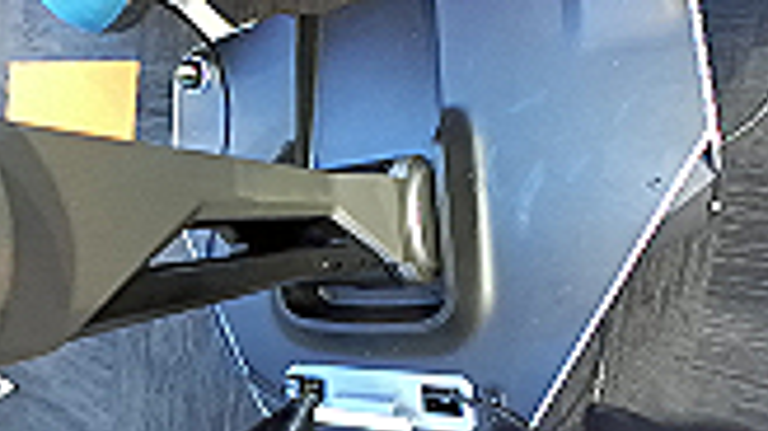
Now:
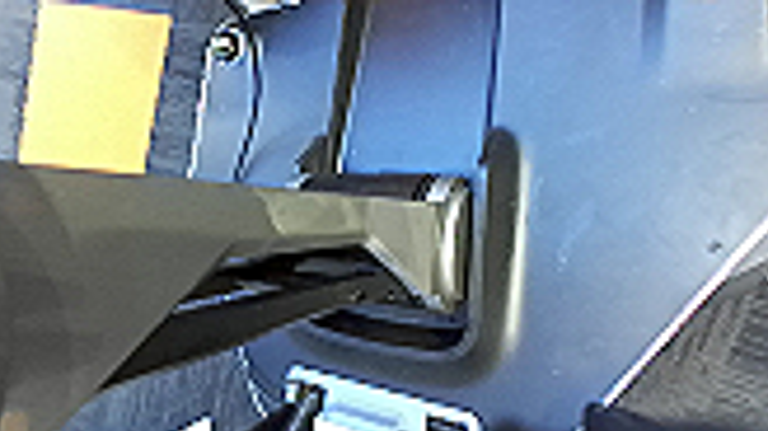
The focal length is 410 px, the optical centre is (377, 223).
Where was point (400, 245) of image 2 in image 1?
[366, 214]
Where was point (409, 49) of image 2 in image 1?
[361, 52]
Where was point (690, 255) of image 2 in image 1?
[634, 194]
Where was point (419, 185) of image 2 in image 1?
[380, 168]
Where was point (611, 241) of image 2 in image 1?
[563, 193]
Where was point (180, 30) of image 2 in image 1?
[148, 72]
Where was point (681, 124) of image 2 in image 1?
[607, 78]
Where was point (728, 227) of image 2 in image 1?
[662, 162]
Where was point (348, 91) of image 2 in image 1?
[311, 98]
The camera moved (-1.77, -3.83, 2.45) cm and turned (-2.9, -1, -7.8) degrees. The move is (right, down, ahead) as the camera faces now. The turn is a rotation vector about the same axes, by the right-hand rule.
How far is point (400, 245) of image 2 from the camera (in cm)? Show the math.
Match in image 1: (366, 214)
Lens distortion: small
Without the rotation = (366, 214) rotated by (2.9, 1, 7.8) degrees = (376, 192)
Shift in y = 192 - 245 = -53 px
Pixels from centre = 192 - 223 = -31 px
Depth = (focal length · move down - pixels from centre · move ahead) / shift = (410 · (-3.83) - (-31) · 2.45) / (-53) = (-1570.3 - (-75.95)) / (-53) = -1494.35 / (-53) = 28.2 cm
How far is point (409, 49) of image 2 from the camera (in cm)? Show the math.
Match in image 1: (361, 52)
Lens distortion: small
Without the rotation = (361, 52) rotated by (2.9, 1, 7.8) degrees = (393, 27)
Shift in y = 27 - 49 = -22 px
Pixels from centre = 27 - 223 = -196 px
Depth = (focal length · move down - pixels from centre · move ahead) / shift = (410 · (-3.83) - (-196) · 2.45) / (-22) = (-1570.3 - (-480.2)) / (-22) = -1090.1 / (-22) = 49.5 cm
